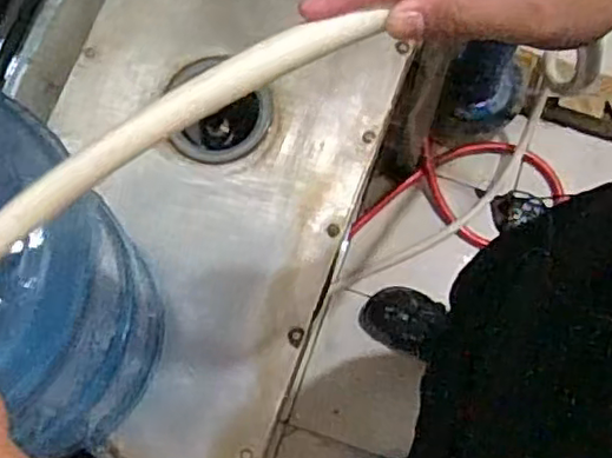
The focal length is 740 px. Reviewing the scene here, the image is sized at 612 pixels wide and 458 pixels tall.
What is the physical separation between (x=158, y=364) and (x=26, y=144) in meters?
0.362

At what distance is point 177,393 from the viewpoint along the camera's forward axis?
2.552 feet

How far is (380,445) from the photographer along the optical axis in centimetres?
141.4

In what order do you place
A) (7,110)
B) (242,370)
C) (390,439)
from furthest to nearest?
(390,439) → (242,370) → (7,110)

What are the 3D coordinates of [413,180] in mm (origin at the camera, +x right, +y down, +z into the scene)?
(221, -99, 1522)

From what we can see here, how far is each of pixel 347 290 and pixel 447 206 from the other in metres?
0.273

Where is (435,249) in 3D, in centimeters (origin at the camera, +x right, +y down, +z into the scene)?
(26.7, 4.1, 152.1)

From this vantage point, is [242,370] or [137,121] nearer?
[137,121]

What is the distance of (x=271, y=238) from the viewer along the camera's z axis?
0.822m

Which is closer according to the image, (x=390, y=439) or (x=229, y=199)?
(x=229, y=199)

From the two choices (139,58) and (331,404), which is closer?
(139,58)

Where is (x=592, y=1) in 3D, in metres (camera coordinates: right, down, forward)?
(0.126, -0.100, 0.329)

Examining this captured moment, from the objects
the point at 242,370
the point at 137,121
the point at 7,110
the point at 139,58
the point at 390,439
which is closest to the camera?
the point at 137,121

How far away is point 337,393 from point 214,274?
70.4cm

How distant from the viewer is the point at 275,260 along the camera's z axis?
32.19 inches

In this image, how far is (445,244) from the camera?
4.998 feet

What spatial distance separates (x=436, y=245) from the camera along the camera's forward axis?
59.98 inches

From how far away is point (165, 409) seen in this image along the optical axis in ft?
2.544

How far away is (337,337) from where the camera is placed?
1488 mm

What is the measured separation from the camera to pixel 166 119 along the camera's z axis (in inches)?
13.34

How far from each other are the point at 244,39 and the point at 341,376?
790mm

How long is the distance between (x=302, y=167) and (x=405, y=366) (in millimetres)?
752

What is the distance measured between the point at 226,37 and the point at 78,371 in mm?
423
